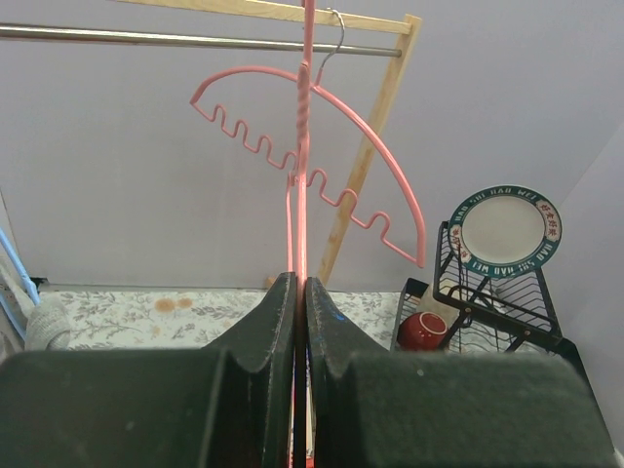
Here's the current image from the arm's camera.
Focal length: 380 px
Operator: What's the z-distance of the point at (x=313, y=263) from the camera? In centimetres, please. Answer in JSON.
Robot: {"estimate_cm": 90.6}
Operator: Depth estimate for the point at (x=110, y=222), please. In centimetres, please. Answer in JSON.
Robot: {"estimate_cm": 74.2}
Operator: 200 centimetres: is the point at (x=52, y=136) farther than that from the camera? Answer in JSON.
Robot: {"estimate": false}
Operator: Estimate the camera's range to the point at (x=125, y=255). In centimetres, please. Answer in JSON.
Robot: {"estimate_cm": 79.1}
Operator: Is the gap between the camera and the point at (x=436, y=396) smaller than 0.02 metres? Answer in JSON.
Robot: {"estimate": false}
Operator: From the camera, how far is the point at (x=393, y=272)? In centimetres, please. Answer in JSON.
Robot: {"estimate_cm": 96.5}
